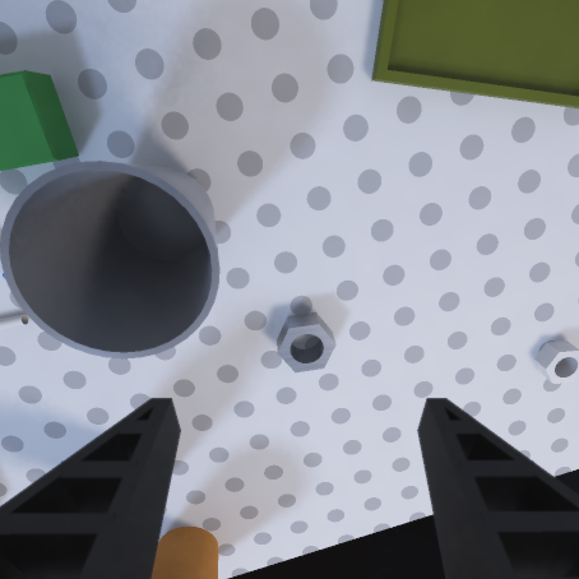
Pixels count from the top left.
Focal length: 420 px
Input: What depth would a depth sensor at the camera report for the tray @ [512, 3]?
Output: It's roughly 8 inches from the lens.
Input: Next: the cup @ [112, 256] or the nut @ [309, 355], which is closer to the camera?
Output: That's the cup.
Input: How far is the block @ [7, 124] from me, looking through this camera?
Output: It's 8 inches away.
Input: distance from camera to the spot at pixel [468, 148]?
Output: About 9 inches.
Input: Guess how far the spot at pixel [137, 320] is from the lens.
Output: Estimated at 8 inches.
Input: How far away from the viewer does the spot at pixel [394, 316] sit?
Output: It's roughly 11 inches from the lens.
Input: Please compare the spot at pixel [359, 285] and the spot at pixel [68, 29] and say which is nearer to the camera.
Output: It's the spot at pixel [68, 29].
Input: Calculate the distance from the block @ [7, 124] to the tray @ [512, 3].
Output: approx 10 inches
